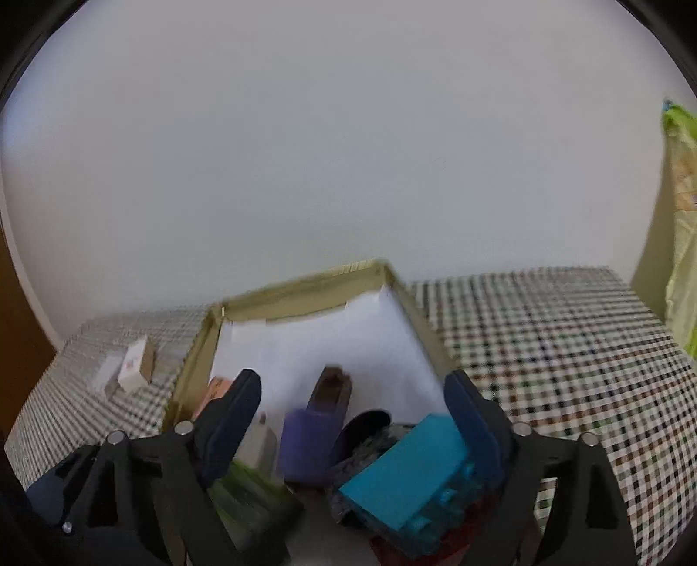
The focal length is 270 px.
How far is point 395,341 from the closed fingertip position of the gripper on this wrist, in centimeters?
10.3

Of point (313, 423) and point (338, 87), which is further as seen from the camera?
point (338, 87)

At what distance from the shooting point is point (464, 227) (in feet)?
0.91

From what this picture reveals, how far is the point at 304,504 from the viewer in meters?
0.12

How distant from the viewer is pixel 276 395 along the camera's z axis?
0.21 m

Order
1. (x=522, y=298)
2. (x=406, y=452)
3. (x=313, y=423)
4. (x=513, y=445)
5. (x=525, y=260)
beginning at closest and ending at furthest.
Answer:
(x=513, y=445), (x=406, y=452), (x=313, y=423), (x=522, y=298), (x=525, y=260)

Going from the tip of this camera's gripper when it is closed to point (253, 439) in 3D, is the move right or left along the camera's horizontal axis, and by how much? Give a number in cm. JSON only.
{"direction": "left", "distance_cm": 6.4}

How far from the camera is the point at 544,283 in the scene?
10.37 inches

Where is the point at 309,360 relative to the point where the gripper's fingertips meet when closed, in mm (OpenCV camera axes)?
(-36, 20, 103)

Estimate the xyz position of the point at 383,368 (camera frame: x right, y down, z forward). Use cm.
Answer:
(2.7, 5.7, 20.6)

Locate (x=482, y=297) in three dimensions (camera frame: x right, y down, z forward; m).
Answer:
(0.147, 0.001, 0.271)

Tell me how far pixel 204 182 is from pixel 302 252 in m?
0.16

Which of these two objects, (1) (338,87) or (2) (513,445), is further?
(1) (338,87)

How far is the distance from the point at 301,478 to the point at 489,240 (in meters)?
0.30

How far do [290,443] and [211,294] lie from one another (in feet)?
1.00

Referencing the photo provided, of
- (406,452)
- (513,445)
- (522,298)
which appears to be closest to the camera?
(513,445)

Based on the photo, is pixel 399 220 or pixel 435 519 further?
pixel 399 220

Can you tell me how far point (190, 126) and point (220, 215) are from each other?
4.95 inches

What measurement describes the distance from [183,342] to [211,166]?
0.23 m

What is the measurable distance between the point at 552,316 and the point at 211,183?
413 mm

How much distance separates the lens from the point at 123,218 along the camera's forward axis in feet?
1.02

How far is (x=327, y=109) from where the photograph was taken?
0.22 metres

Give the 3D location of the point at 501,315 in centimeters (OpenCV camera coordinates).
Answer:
(15.4, 1.9, 24.1)

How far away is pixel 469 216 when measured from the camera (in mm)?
270

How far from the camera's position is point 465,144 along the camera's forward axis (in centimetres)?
22.5

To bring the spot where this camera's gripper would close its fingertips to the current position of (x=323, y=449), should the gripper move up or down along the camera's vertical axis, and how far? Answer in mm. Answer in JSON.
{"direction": "down", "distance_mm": 52}

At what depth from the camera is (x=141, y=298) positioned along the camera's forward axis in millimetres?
403
